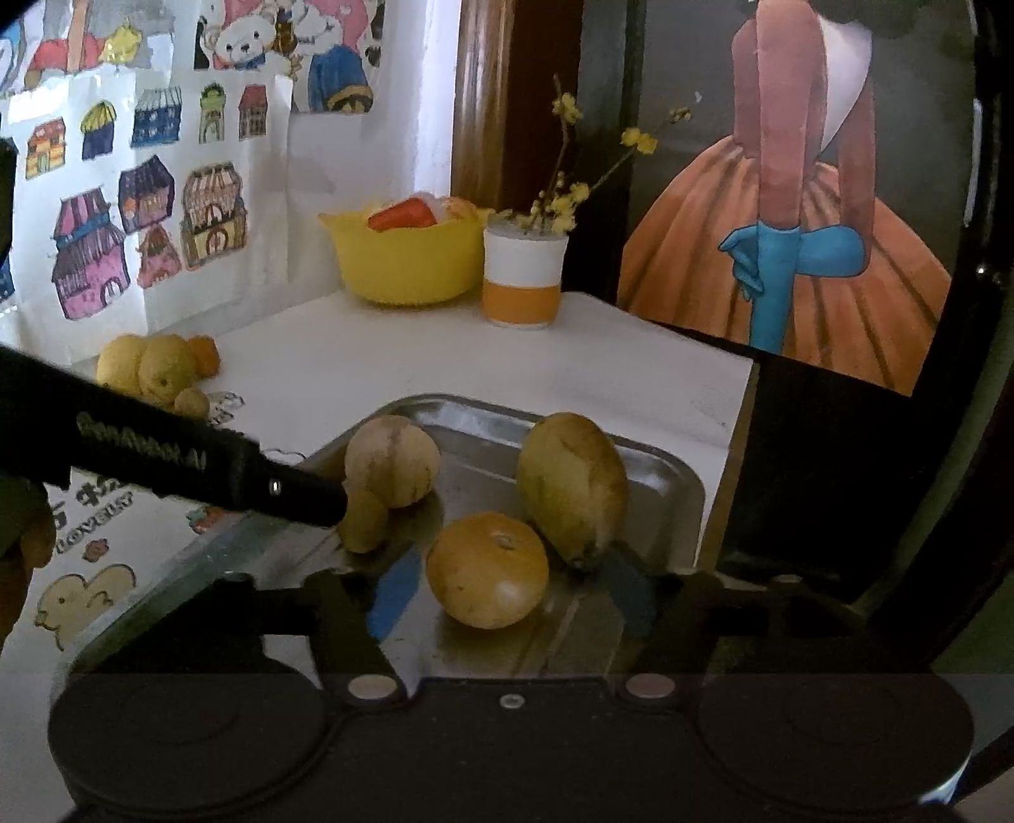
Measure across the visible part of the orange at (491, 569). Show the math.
Actual size ≈ 4.6 cm
Endpoints: (432, 592), (545, 549)
Size in the image = sqrt((545 - 432)^2 + (592 - 549)^2) = 121 px
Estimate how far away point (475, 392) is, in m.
0.356
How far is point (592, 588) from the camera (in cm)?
20.0
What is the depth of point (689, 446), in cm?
30.9
